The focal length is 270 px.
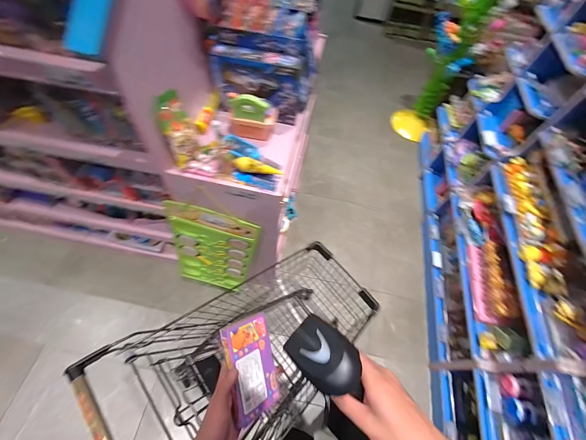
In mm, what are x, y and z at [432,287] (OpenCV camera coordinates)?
(783, 380, 1531)

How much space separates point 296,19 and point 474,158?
1172 millimetres

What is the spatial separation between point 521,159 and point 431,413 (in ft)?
4.117

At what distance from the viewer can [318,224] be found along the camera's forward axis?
1.854 m

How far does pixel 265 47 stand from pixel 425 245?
146.7 cm

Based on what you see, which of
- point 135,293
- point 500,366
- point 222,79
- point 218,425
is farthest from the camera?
point 135,293

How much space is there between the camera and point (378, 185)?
1.987m

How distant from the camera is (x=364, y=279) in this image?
169.8cm

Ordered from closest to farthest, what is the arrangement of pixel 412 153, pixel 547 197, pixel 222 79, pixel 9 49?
1. pixel 9 49
2. pixel 222 79
3. pixel 547 197
4. pixel 412 153

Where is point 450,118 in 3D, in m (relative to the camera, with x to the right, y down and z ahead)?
(1.052, -0.673, 1.813)

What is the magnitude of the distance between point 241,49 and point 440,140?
149.9cm

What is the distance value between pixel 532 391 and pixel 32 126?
1919 millimetres

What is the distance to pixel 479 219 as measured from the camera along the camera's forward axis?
135.5 cm

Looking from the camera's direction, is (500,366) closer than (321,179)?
Yes

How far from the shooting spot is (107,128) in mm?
769

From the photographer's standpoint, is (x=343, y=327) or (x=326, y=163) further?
(x=326, y=163)

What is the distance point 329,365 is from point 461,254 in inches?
50.45

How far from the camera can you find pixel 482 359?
1070 millimetres

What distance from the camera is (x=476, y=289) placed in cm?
124.0

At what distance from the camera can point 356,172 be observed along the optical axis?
6.644ft

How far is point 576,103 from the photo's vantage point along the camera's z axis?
100.2 centimetres

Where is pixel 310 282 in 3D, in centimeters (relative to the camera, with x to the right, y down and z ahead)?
(7.7, 27.3, 118.4)

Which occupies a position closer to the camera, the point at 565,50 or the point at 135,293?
the point at 565,50
